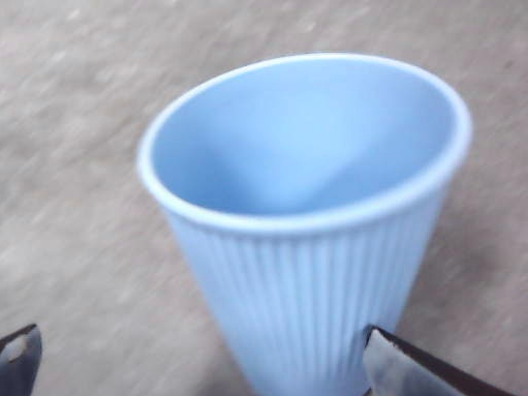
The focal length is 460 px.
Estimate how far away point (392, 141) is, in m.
0.136
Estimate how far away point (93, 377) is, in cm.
20.7
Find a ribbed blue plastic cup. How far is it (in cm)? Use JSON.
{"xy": [299, 171], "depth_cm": 16.1}
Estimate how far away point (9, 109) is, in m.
0.369
